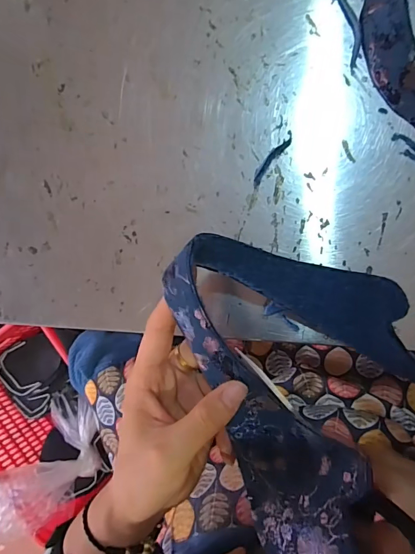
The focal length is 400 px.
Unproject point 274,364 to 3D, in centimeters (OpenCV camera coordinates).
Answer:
(8.9, 11.6, 51.3)

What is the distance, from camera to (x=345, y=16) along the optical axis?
0.947 feet

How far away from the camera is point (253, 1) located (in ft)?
0.995

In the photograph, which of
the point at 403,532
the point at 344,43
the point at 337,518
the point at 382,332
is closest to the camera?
the point at 337,518

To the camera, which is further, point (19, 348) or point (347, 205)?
point (19, 348)

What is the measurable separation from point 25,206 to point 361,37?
28.5cm

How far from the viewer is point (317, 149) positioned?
29.5 centimetres

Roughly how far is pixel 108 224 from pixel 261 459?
8.32 inches

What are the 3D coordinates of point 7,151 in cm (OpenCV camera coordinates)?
(-16.2, -10.1, 34.5)

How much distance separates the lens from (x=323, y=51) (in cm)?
29.3

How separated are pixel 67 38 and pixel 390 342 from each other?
0.335 m

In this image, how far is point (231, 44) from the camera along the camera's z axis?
1.005ft

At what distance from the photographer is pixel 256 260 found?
10.72 inches

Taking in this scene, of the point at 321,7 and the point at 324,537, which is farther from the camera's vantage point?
the point at 321,7

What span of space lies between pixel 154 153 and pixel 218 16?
110 millimetres

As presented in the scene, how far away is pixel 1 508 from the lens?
94.3 cm

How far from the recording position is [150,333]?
0.238m

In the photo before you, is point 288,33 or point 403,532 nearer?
point 403,532

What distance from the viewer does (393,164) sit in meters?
0.284

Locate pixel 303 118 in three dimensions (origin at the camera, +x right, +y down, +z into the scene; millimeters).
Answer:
(72, -116, 296)

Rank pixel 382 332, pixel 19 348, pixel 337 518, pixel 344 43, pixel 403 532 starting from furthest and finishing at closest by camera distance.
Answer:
pixel 19 348 → pixel 344 43 → pixel 382 332 → pixel 403 532 → pixel 337 518

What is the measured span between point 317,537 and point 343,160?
0.243 m

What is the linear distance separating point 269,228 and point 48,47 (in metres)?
0.227
